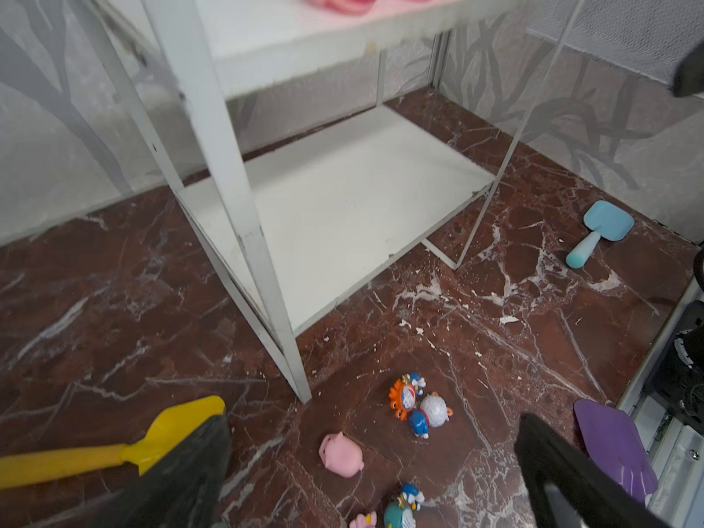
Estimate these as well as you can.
Suppose a robot must pull the yellow shovel, not push it, so it ends up further off-centre in the image. Which side of the yellow shovel should the gripper hold, right or left?
left
After a horizontal mirror of the image, is the pink pig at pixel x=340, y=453 found to the left or right of the yellow shovel?
left
